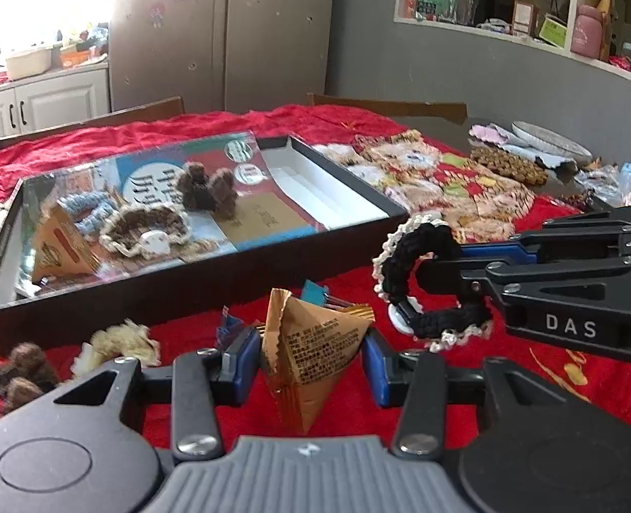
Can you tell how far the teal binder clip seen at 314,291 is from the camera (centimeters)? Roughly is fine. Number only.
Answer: 25
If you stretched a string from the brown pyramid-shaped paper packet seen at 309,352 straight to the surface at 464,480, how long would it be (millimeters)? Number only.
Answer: 85
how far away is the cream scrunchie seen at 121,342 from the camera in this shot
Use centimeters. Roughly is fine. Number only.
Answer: 18
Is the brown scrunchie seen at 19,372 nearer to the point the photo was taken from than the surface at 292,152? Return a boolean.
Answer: True
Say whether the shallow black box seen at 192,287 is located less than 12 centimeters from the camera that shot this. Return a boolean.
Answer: False
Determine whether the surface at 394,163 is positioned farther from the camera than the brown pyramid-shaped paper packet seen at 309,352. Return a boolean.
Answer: True
